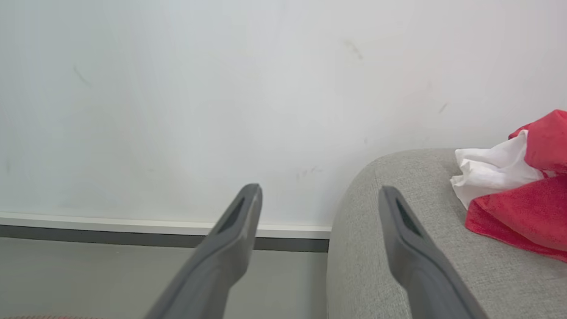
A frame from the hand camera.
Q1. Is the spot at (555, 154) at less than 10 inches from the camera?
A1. Yes

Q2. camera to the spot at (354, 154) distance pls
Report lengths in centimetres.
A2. 52.3 centimetres from the camera.

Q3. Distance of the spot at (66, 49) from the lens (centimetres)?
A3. Around 49.0 centimetres.

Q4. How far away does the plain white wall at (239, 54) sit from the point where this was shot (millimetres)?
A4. Close to 463 millimetres.

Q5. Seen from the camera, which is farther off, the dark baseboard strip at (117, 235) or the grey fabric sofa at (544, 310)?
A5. Farther: the dark baseboard strip

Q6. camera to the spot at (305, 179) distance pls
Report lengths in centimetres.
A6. The spot at (305, 179) sits about 56.1 centimetres away.

